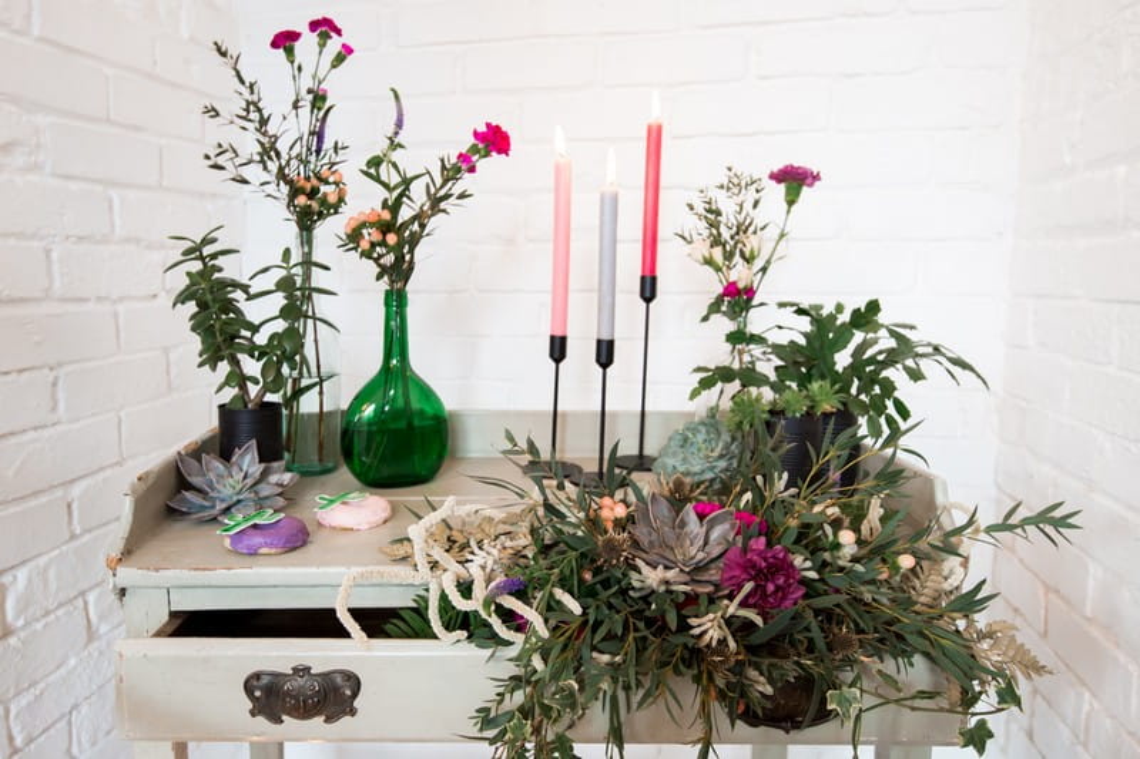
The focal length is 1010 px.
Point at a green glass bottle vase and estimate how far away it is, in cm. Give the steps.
Pixel: (395, 415)
Edge pixels: (394, 486), (398, 291)
Size in pixels = √((398 - 394)² + (486 - 291)²) = 195 px
True size ≈ 24.1 cm
Distance from the camera = focal length × true size / size in pixels = 1010 × 24.1 / 195 = 124.8 cm
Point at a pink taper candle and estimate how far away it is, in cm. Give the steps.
Pixel: (560, 237)
Edge pixels: (560, 127), (560, 335)
Size in pixels = 335 - 127 = 208 px
True size ≈ 24.3 cm
Distance from the camera = focal length × true size / size in pixels = 1010 × 24.3 / 208 = 118.0 cm
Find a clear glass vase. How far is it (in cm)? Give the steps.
Pixel: (314, 383)
Edge pixels: (311, 229), (314, 474)
Size in pixels = √((314 - 311)² + (474 - 229)²) = 245 px
True size ≈ 31.7 cm
Distance from the camera = focal length × true size / size in pixels = 1010 × 31.7 / 245 = 130.7 cm
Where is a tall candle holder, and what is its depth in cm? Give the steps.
Pixel: (640, 454)
Edge pixels: (636, 470), (650, 275)
Size in pixels = √((650 - 636)² + (470 - 275)²) = 196 px
True size ≈ 25.4 cm
Distance from the camera = focal length × true size / size in pixels = 1010 × 25.4 / 196 = 130.9 cm
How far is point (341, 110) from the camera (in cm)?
159.4
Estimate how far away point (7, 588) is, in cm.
119.8
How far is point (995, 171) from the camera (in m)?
1.469
